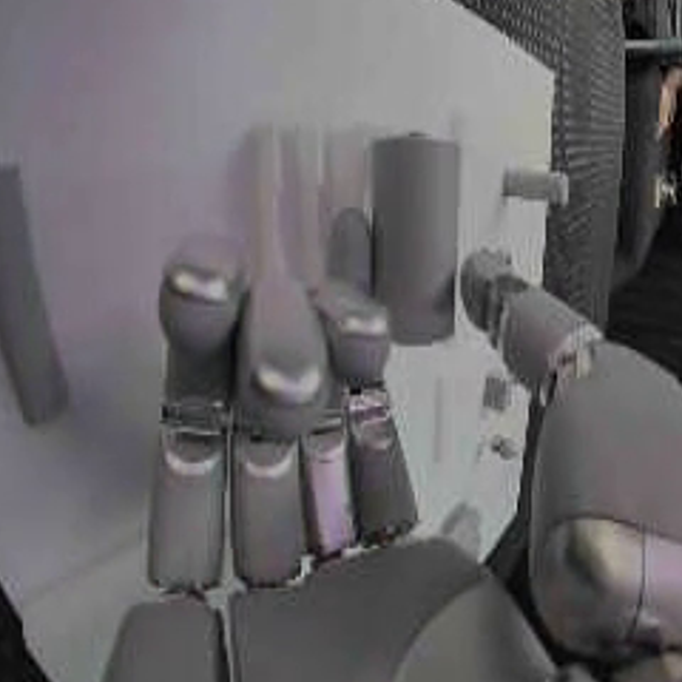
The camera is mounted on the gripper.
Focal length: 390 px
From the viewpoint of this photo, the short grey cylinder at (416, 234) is 5.0 inches away.
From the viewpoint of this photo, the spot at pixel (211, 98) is 4.4 inches away.
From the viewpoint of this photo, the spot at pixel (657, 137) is 37.3 inches away.
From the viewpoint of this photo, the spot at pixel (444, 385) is 9.1 inches away.
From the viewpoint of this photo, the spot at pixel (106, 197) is 3.9 inches away.
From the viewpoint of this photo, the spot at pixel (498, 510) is 14.0 inches away.
